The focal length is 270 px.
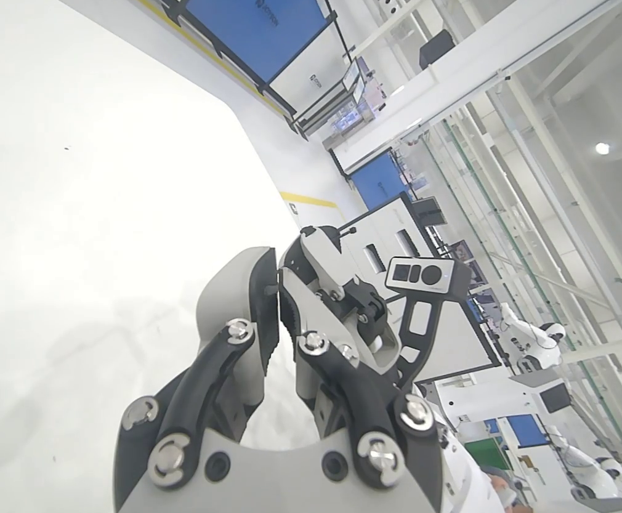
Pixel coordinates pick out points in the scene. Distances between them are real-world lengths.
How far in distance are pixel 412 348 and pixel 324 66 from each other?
12.467 ft

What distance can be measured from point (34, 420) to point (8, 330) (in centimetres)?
5.2

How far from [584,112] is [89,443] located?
4596 millimetres

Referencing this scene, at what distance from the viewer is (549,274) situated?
437.9 centimetres

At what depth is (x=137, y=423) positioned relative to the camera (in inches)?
2.50

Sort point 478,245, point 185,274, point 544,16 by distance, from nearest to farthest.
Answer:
point 185,274, point 544,16, point 478,245

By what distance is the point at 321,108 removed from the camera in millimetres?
3575

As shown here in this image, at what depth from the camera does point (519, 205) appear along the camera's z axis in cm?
423.0

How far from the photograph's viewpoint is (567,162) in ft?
12.125

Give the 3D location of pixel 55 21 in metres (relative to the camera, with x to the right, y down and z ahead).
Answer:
(-0.263, -0.242, 0.237)

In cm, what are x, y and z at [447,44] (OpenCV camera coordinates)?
(134.8, -219.0, 305.4)

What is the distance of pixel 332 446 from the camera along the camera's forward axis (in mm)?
65

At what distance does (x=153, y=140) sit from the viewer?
0.309 m

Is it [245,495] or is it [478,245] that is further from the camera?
[478,245]

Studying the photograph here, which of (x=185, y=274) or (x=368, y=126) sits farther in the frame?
(x=368, y=126)

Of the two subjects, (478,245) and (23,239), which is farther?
(478,245)

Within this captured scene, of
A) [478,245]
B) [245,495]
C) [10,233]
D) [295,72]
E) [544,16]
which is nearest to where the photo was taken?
[245,495]

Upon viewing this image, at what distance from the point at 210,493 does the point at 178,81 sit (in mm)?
543

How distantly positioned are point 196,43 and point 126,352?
285.8cm

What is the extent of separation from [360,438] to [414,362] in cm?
21.6

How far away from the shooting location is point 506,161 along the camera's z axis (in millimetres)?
4129

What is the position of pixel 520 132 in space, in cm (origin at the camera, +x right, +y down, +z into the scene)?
(243.5, -150.8, 373.1)

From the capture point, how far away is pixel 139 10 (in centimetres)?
161.9
